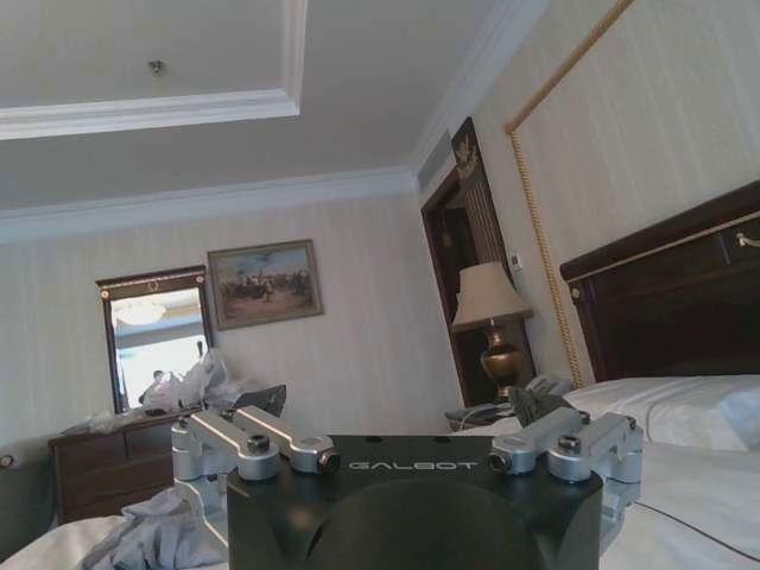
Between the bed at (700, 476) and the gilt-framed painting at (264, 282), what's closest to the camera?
The bed.

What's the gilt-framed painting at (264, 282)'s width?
79.6 centimetres.

